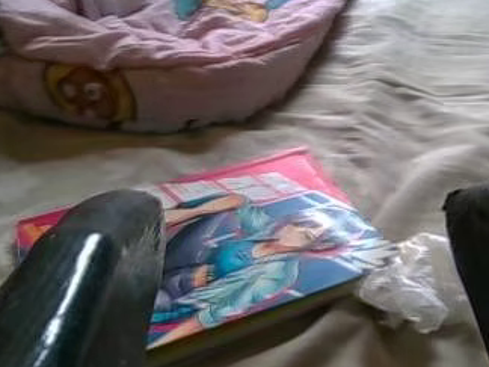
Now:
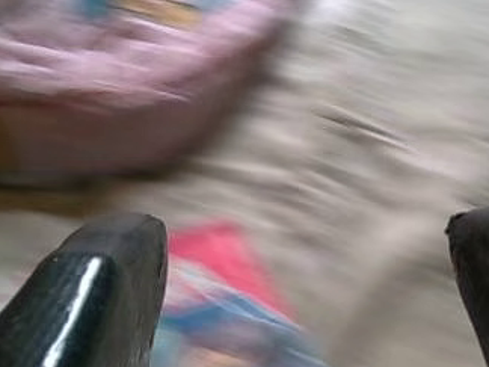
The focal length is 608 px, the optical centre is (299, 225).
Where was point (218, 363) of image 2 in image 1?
[299, 232]
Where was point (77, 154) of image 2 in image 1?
[185, 106]
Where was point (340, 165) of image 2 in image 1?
[386, 113]
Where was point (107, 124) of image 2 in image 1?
[208, 82]
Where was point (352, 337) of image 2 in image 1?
[397, 222]
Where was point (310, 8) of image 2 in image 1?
[359, 3]
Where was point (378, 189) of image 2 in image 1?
[416, 129]
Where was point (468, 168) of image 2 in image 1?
out of view
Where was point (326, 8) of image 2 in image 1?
[372, 3]
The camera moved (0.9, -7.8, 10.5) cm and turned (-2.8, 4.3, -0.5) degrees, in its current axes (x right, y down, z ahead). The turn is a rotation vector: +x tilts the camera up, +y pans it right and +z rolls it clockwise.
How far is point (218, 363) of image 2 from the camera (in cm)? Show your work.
Match in image 1: (299, 232)
Lens distortion: small
Corrected for the turn = (299, 232) rotated by (2.8, -4.3, 0.5) degrees = (253, 202)
Parallax in y = 202 - 363 = -161 px
Pixels from centre = 202 - 225 = -23 px
Depth = (focal length * move down - pixels from centre * move ahead) / parallax = (608 * (-7.8) - (-23) * 10.5) / (-161) = (-4742.4 - (-241.5)) / (-161) = -4500.9 / (-161) = 28.0 cm
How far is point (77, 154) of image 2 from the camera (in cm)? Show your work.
Match in image 1: (185, 106)
Lens distortion: small
Corrected for the turn = (185, 106) rotated by (2.8, -4.3, 0.5) degrees = (137, 71)
Parallax in y = 71 - 154 = -83 px
Pixels from centre = 71 - 225 = -154 px
Depth = (focal length * move down - pixels from centre * move ahead) / parallax = (608 * (-7.8) - (-154) * 10.5) / (-83) = (-4742.4 - (-1617)) / (-83) = -3125.4 / (-83) = 37.7 cm
